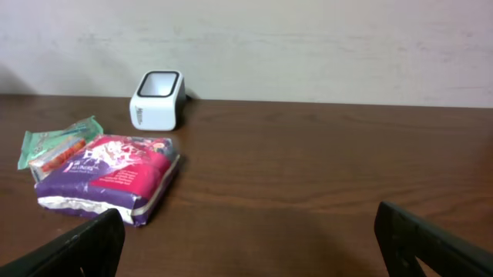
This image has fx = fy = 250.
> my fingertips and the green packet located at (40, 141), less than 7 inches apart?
no
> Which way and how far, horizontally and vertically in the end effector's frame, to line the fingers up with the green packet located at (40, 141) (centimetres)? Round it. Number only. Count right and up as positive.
-33, -10
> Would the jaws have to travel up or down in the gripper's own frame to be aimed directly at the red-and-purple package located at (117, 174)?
down
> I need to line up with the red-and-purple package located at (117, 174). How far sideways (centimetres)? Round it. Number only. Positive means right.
-15
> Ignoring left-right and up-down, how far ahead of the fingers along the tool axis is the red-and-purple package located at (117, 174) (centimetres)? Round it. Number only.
17
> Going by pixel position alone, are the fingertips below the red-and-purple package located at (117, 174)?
yes
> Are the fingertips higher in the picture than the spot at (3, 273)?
yes
